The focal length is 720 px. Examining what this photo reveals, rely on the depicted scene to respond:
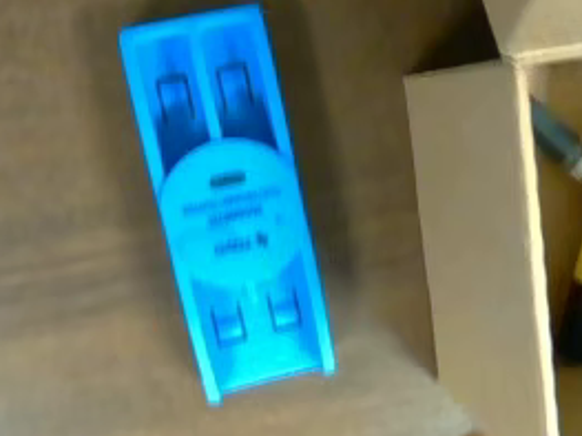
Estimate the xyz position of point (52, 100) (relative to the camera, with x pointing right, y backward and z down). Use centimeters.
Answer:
(-9.0, -27.6, -4.5)

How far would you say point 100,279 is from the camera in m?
0.289

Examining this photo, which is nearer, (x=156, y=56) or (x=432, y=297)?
(x=156, y=56)

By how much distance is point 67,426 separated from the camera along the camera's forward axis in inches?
11.65

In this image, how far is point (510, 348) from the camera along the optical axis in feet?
0.744

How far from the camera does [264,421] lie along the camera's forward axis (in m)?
0.307

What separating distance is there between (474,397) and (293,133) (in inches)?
4.90

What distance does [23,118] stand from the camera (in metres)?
0.276

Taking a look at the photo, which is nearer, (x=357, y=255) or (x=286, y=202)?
(x=286, y=202)

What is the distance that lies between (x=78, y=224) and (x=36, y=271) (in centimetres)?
2.4

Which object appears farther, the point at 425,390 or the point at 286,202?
the point at 425,390

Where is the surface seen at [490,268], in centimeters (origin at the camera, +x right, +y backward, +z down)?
(6.5, -23.2, 1.7)

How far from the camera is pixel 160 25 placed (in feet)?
0.847

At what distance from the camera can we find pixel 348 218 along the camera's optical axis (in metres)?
0.298

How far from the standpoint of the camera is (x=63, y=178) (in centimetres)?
28.1

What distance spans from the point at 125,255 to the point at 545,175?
0.179 m

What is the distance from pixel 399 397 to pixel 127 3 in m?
0.197

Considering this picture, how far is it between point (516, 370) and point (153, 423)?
153 millimetres

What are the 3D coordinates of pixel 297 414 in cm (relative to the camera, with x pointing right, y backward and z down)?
(0.3, -30.8, 8.4)

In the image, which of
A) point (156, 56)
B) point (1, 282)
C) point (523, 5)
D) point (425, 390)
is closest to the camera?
point (523, 5)

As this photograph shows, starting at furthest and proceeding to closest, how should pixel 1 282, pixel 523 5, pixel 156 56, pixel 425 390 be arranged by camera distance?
pixel 425 390
pixel 1 282
pixel 156 56
pixel 523 5

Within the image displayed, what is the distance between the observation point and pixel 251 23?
261 mm

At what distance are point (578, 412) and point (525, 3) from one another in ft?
0.504
